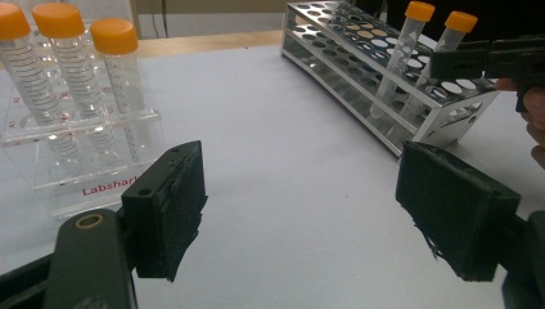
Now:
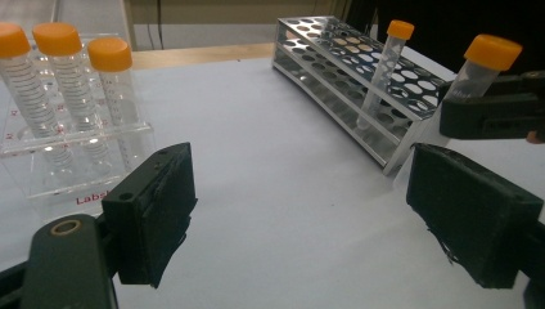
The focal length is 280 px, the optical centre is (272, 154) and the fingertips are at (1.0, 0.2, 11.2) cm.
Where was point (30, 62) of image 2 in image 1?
[31, 47]
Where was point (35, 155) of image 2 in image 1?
[40, 144]
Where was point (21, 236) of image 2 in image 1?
[27, 228]
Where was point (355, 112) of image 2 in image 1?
[369, 100]
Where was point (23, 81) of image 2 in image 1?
[25, 66]
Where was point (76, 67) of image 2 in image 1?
[79, 52]
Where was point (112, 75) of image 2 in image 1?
[117, 59]
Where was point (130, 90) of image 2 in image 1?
[136, 76]
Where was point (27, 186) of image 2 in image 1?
[32, 176]
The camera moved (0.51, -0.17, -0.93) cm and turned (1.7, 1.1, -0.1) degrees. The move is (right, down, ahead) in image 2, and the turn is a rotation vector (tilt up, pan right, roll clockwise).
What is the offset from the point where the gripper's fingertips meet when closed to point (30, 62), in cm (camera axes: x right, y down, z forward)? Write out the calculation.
In image 1: (31, 47)
Lens distortion: small, but the shift is too small to rely on once the turn is undone
Estimated depth ≈ 15.6 cm
Right of the camera = (x - centre x) * depth / focal length = (30 - 272) * 15.6 / 280 = -13.5 cm
Down from the camera = (y - centre y) * depth / focal length = (62 - 154) * 15.6 / 280 = -5.1 cm
Offset = (right, down, depth) - fingertips = (-13.5, -5.1, 15.6) - (1.0, 0.2, 11.2) = (-14.5, -5.3, 4.4) cm
Between the fingers? no
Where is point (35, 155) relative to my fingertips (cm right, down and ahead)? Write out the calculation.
In image 1: (40, 144)
Lens distortion: small
Without the rotation = (40, 144) rotated by (-1.7, -1.1, 0.1) degrees = (31, 152)
Disparity in x = 31 - 35 = -4 px, too small to triangulate
Estimated depth ≈ 17.1 cm
Right of the camera = (x - centre x) * depth / focal length = (35 - 272) * 17.1 / 280 = -14.5 cm
Down from the camera = (y - centre y) * depth / focal length = (155 - 154) * 17.1 / 280 = 0.1 cm
Offset = (right, down, depth) - fingertips = (-14.5, 0.1, 17.1) - (1.0, 0.2, 11.2) = (-15.5, -0.1, 5.9) cm
Between the fingers? no
